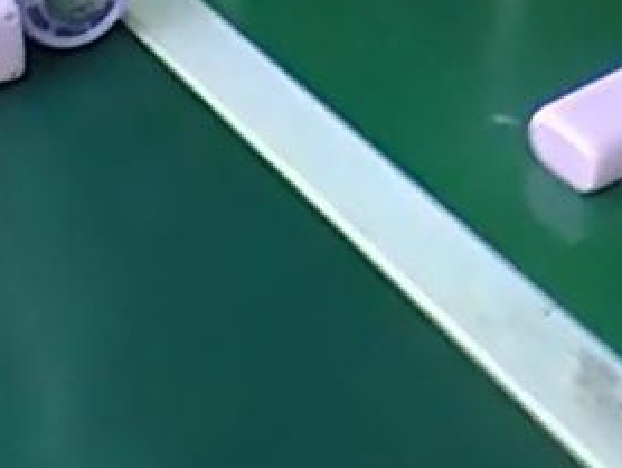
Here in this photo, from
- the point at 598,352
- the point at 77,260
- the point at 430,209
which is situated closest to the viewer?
the point at 598,352

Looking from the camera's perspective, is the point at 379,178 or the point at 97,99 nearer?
the point at 379,178

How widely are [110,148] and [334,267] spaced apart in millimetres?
113

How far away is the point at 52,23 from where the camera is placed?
2.054 ft

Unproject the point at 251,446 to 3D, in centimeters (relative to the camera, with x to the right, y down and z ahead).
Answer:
(-2.7, 9.6, 63.5)

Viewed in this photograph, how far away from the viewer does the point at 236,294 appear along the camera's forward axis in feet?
2.023

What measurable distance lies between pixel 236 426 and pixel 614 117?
0.220m

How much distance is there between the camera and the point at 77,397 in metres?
0.610

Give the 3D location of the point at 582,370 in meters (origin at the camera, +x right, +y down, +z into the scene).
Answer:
(0.094, 0.047, 0.476)

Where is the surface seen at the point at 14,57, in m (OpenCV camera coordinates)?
(-0.131, -0.078, 0.611)

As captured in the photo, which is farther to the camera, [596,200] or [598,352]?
[596,200]

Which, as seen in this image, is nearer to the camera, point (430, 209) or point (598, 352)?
point (598, 352)

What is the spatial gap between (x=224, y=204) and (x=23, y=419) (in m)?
0.126

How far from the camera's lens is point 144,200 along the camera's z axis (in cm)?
60.8

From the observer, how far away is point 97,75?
0.639 m

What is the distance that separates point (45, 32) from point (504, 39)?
26.19 inches

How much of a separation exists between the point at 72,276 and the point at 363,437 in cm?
15.6

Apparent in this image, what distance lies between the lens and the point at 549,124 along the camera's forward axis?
22.20 inches

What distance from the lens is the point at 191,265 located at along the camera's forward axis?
0.610 m

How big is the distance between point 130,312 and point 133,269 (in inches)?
0.73

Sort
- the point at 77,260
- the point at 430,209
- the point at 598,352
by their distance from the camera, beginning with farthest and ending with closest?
the point at 77,260
the point at 430,209
the point at 598,352

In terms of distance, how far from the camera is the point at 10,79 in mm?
617

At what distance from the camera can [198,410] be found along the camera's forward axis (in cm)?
62.5
